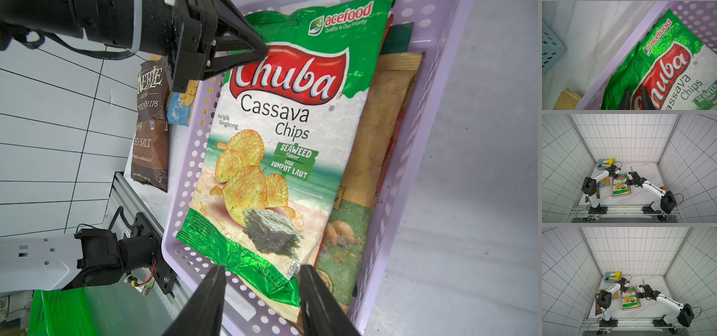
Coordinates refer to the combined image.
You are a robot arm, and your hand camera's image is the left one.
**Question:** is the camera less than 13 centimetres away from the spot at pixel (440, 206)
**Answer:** No

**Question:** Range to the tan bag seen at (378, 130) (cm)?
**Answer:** 17.7 centimetres

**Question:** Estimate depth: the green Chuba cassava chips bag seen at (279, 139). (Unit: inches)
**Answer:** 7.9 inches

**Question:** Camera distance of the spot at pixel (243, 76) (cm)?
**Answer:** 22.8 centimetres

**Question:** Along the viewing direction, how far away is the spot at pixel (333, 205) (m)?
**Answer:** 0.183 metres

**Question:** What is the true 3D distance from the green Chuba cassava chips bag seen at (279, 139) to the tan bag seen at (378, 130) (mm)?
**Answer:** 94 millimetres

